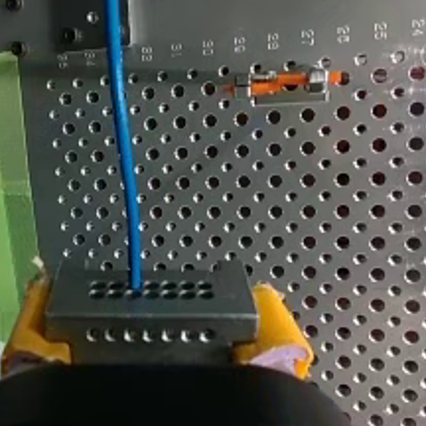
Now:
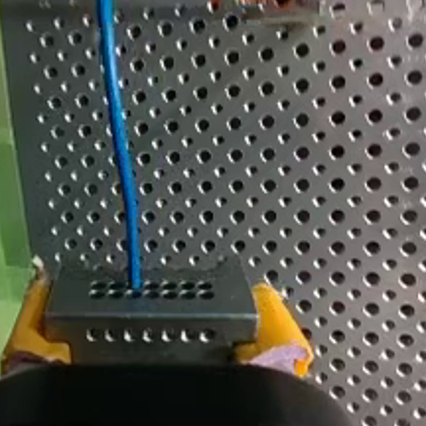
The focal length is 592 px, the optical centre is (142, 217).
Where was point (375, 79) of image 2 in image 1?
[378, 144]
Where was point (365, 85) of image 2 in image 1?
[369, 150]
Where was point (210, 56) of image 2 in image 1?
[220, 117]
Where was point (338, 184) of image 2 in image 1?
[343, 242]
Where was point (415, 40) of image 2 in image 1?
[416, 109]
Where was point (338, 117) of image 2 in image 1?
[342, 178]
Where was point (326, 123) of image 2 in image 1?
[331, 184]
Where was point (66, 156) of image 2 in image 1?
[81, 208]
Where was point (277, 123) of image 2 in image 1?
[284, 182]
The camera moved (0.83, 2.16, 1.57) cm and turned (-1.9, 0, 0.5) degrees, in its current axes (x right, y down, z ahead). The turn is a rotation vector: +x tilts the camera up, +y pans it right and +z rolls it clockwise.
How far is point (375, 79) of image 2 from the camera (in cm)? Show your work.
Match in image 1: (378, 144)
Lens distortion: small
With the camera's turn undone = (378, 144) rotated by (1.9, 0, -0.5) degrees = (378, 122)
Disparity in y = 122 − 79 = 43 px
Pixels from centre = 122 − 217 = -95 px
Depth = (focal length × move down − pixels from centre × move ahead) ÷ disparity = (592 × 2.16 − (-95) × 1.57) ÷ 43 = (1278.72 − (-149.15)) ÷ 43 = 1427.87 ÷ 43 = 33.2 cm
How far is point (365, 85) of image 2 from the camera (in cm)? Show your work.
Match in image 1: (369, 150)
Lens distortion: small
With the camera's turn undone = (369, 150) rotated by (1.9, 0, -0.5) degrees = (369, 128)
Disparity in y = 128 − 85 = 43 px
Pixels from centre = 128 − 217 = -89 px
Depth = (focal length × move down − pixels from centre × move ahead) ÷ disparity = (592 × 2.16 − (-89) × 1.57) ÷ 43 = (1278.72 − (-139.73)) ÷ 43 = 1418.45 ÷ 43 = 33.0 cm
